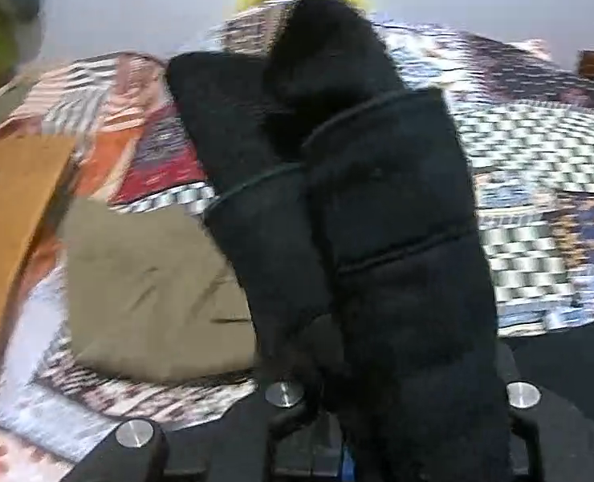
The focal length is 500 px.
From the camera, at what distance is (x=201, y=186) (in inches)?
21.16

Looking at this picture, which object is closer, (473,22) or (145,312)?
(145,312)

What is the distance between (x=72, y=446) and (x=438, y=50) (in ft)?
2.32

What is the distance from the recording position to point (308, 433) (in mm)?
80

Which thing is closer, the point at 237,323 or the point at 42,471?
the point at 42,471

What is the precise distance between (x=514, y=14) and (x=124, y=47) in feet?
4.39

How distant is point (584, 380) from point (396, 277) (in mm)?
268

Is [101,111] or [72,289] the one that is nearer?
[72,289]

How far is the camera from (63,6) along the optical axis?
4.516 feet

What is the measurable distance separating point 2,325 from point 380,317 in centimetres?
54.9

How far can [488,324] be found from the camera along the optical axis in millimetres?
68

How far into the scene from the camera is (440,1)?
4.633 ft

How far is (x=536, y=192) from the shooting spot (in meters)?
0.43

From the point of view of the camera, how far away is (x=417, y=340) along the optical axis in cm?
6.8

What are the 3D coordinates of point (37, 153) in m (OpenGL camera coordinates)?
(-0.415, 0.119, -0.692)

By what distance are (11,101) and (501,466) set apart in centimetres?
106.7

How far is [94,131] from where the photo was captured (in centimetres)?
82.7

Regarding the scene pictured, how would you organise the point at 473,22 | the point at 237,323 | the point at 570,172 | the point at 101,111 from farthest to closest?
the point at 473,22
the point at 101,111
the point at 570,172
the point at 237,323

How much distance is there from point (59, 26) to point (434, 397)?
5.745 ft

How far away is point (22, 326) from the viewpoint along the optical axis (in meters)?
0.37

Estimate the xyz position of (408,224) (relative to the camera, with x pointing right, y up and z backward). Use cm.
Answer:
(1.5, 0.2, -6.6)

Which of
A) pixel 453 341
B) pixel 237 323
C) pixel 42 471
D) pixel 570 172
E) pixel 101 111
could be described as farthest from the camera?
pixel 101 111

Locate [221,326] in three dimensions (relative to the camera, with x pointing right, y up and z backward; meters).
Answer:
(-0.059, -0.065, -0.373)
